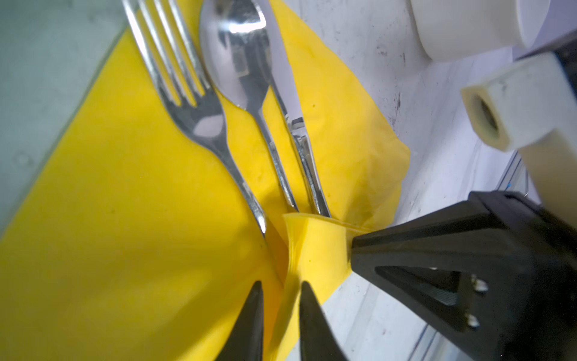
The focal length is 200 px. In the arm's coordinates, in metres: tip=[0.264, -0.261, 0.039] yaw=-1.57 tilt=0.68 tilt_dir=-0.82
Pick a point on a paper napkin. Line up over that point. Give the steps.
Paper napkin: at (125, 219)
Spot straight below the gripper: (261, 275)
Gap right in the image ≈ -0.059 m
Gap up in the image ≈ 0.036 m
Image right, in the arm's axes = (cos(yaw), sin(yaw)) = (cos(-1.57), sin(-1.57)) = (0.001, -1.000)
Image up, in the arm's axes = (-sin(yaw), cos(yaw)) = (1.000, 0.001)
Move = gap right × image right + gap up × image up = -0.059 × (0.001, -1.000) + 0.036 × (1.000, 0.001) = (0.036, 0.059) m
Target = tip + move = (0.264, -0.261) + (0.036, 0.059) = (0.300, -0.202) m
Length of the move = √(0.036² + 0.059²) = 0.069 m
Lined up already (within 0.02 m)? 0.069 ≥ 0.02, so no
